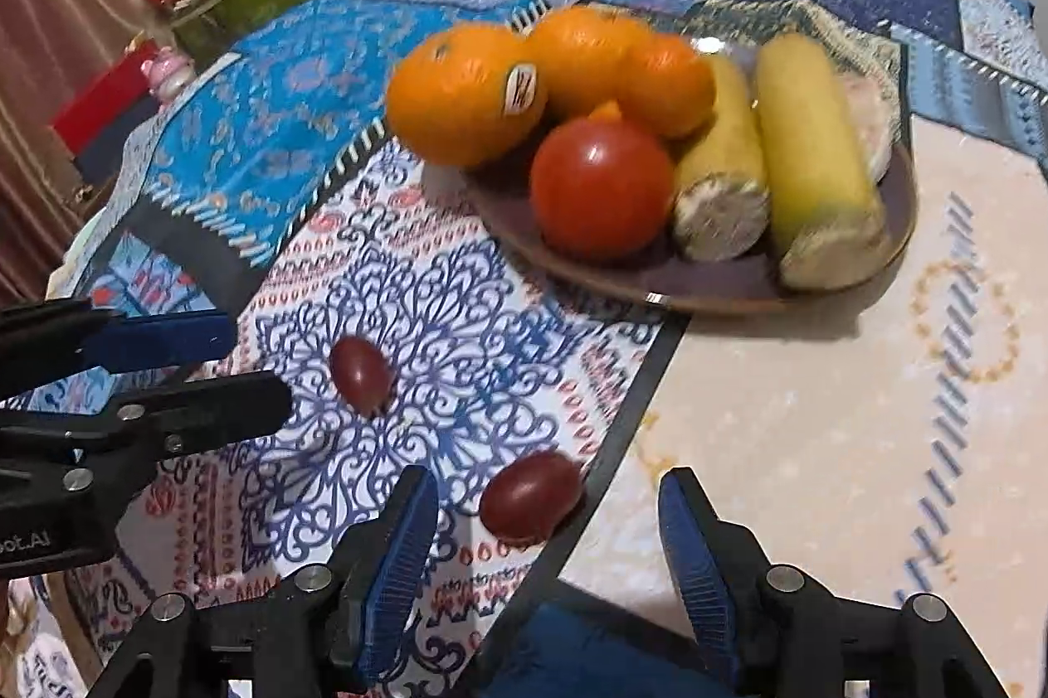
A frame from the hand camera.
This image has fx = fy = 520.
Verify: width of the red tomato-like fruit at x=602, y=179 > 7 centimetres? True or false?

false

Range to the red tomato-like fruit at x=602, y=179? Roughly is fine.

14 centimetres

